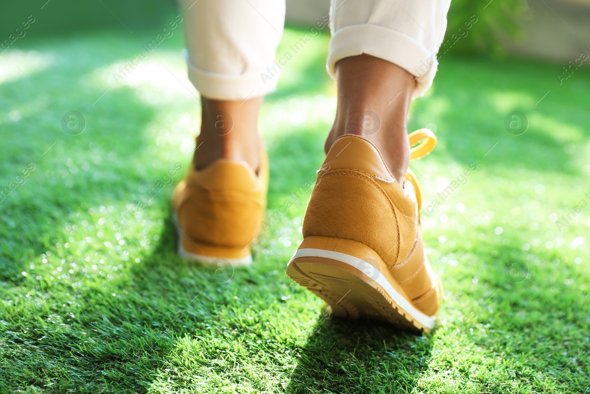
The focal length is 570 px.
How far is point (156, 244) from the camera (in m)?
0.543
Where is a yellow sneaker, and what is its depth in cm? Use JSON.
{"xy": [368, 239], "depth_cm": 38.3}
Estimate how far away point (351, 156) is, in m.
0.385
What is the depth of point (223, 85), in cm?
48.2
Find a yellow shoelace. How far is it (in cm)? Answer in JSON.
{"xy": [417, 153], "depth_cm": 45.2}
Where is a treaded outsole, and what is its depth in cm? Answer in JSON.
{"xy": [350, 292], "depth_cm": 39.4}
